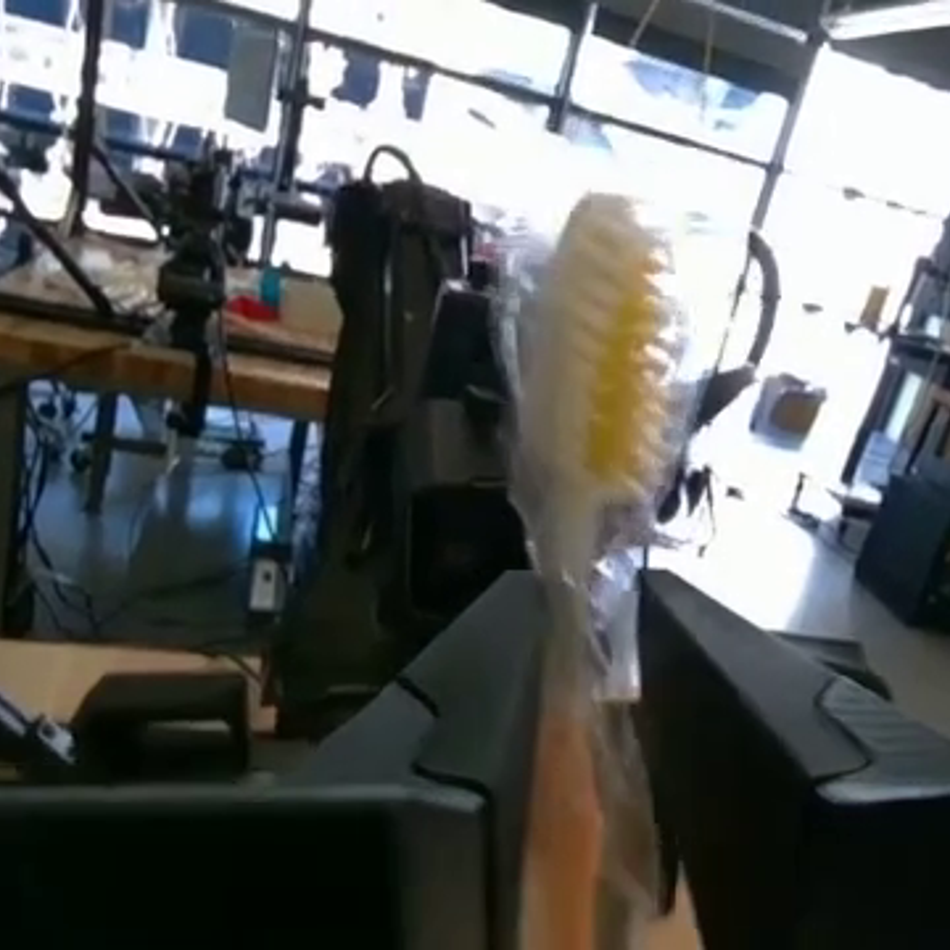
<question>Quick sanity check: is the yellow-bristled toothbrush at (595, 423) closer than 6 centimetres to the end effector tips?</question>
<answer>yes</answer>
